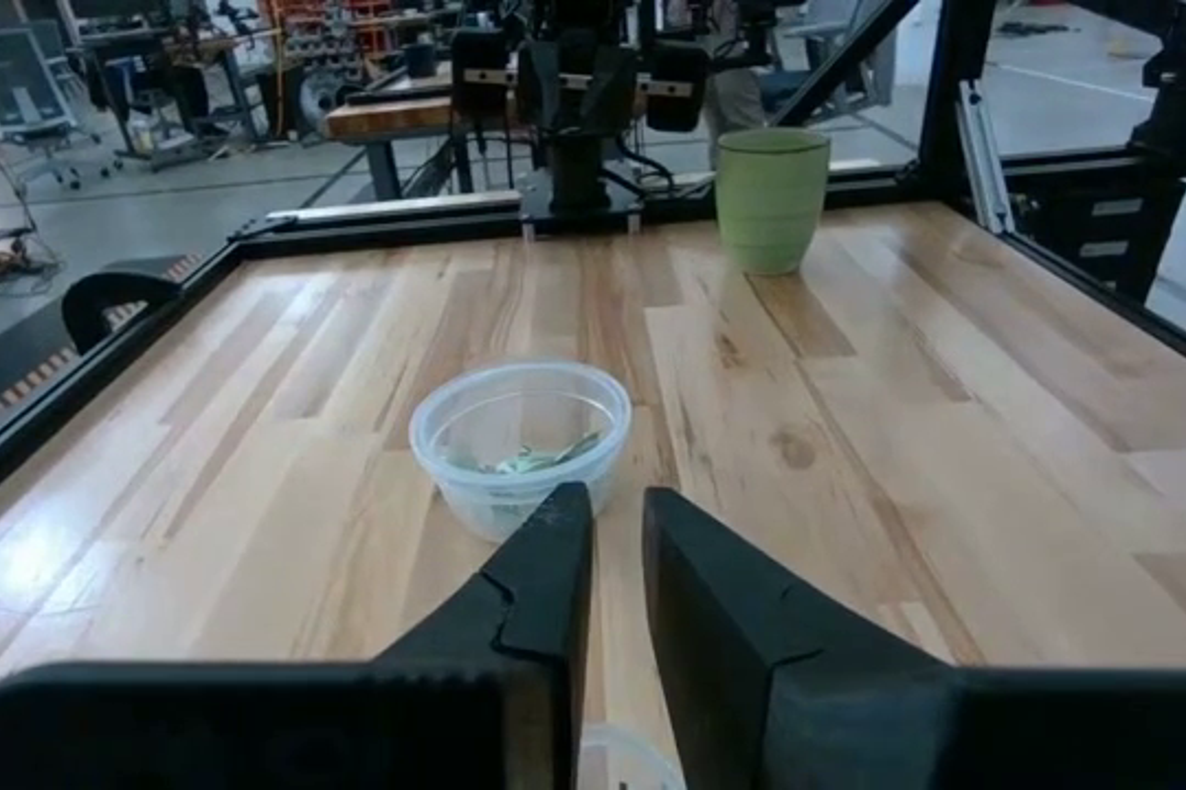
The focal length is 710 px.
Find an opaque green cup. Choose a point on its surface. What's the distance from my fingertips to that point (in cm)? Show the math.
Where the fingertips would meet: pixel (625, 525), depth: about 11.0 cm
Opaque green cup: pixel (769, 178), depth: about 54.7 cm
Forward = object depth - fingertip depth = 54.7 - 11.0 = 43.7 cm
Right of the fingertips: about 15.2 cm
Down from the fingertips: about -19.1 cm
Total distance = sqrt(forward^2 + right^2 + down^2) = sqrt(43.7^2 + 15.2^2 + (-19.1)^2) = 50.1 cm
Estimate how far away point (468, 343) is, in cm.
54.1
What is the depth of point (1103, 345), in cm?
44.8
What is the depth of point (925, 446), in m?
0.38
